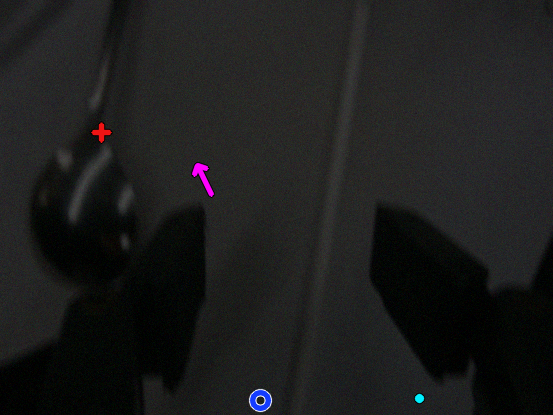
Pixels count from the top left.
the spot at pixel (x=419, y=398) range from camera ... 13.8 centimetres
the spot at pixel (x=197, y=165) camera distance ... 14.5 centimetres
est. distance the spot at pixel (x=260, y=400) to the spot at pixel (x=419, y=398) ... 5.8 centimetres
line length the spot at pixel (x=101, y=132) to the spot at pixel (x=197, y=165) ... 4.0 centimetres
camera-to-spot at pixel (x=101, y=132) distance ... 14.2 centimetres
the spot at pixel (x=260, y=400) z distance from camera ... 13.0 centimetres
